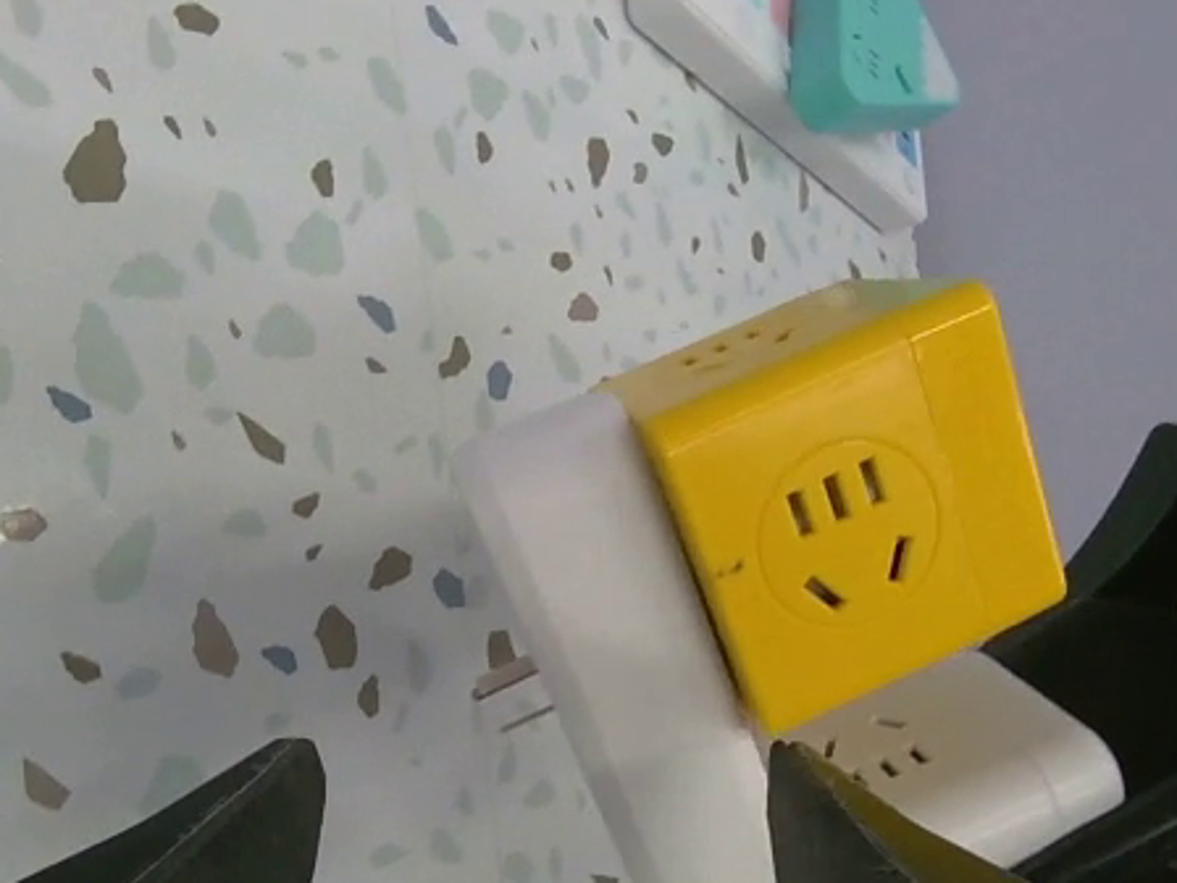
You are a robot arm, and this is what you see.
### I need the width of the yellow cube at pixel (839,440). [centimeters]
5.8 cm

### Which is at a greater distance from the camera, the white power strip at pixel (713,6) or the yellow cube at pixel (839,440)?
The white power strip

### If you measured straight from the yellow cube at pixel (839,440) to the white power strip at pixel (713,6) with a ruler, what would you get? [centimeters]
38.8 cm

